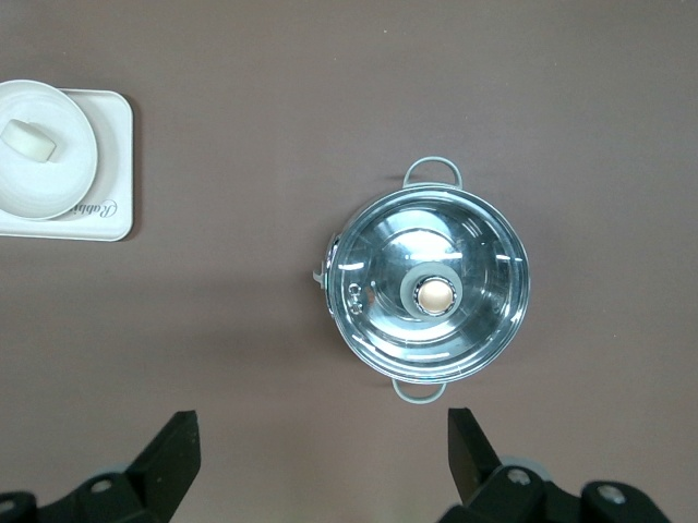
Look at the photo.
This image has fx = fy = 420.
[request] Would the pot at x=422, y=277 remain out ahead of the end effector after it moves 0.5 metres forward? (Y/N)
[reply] N
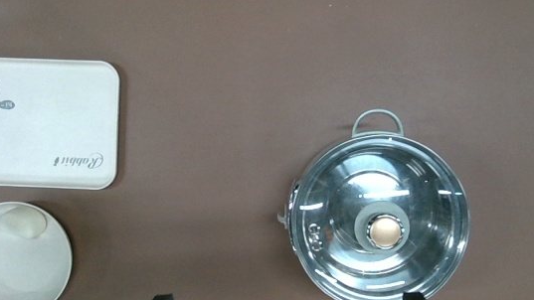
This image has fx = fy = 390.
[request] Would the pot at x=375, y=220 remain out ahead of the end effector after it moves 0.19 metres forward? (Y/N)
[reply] Y
